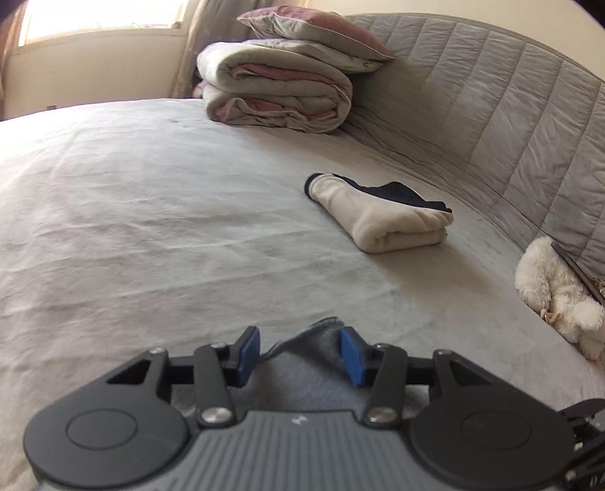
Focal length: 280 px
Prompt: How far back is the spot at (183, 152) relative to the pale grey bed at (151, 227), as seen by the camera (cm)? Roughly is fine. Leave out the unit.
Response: 21

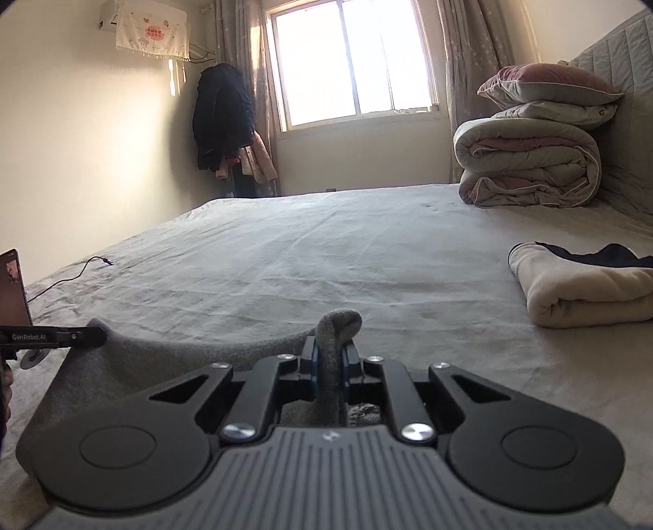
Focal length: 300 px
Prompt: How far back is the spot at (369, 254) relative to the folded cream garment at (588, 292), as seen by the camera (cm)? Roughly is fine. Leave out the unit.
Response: 32

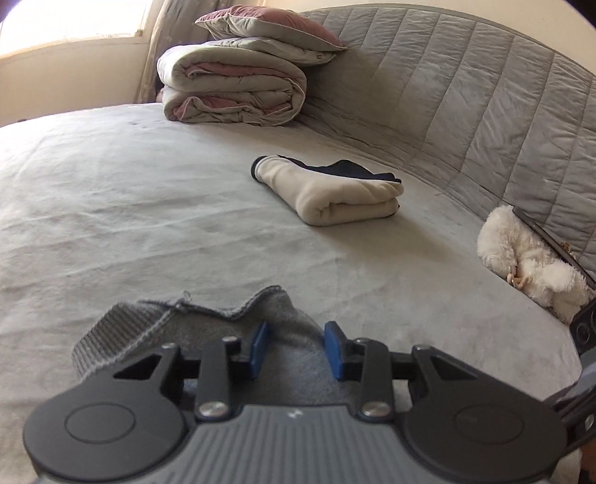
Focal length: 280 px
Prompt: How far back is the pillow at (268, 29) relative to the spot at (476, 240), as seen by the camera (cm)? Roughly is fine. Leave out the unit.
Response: 20

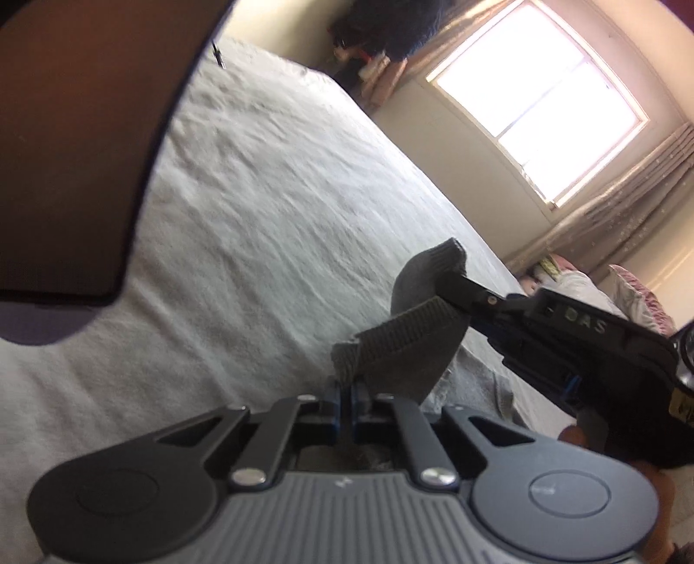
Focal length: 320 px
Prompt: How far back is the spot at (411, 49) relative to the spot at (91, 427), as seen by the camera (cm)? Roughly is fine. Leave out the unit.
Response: 151

